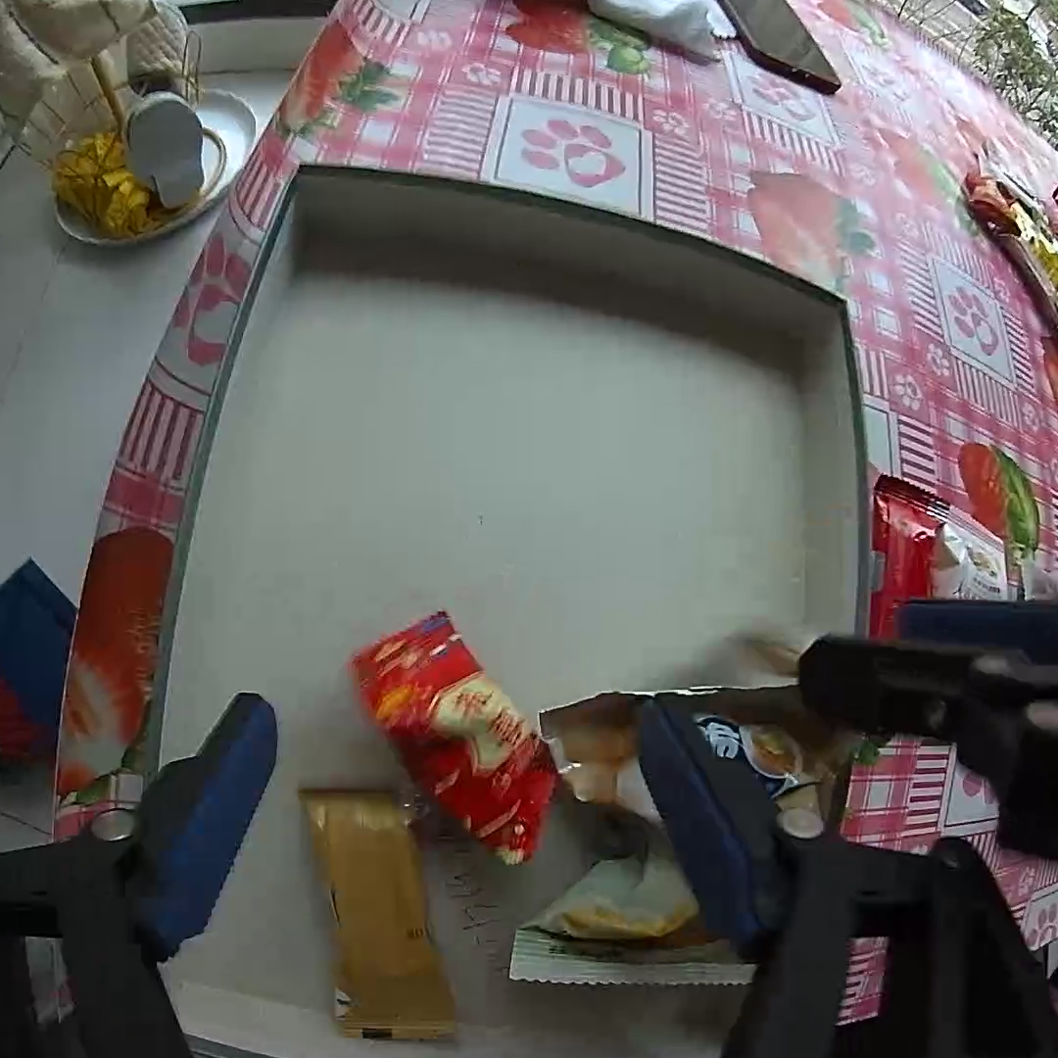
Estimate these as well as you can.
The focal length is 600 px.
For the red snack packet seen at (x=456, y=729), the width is 3.2 centimeters.
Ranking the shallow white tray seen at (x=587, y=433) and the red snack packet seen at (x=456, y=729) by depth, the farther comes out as the shallow white tray.
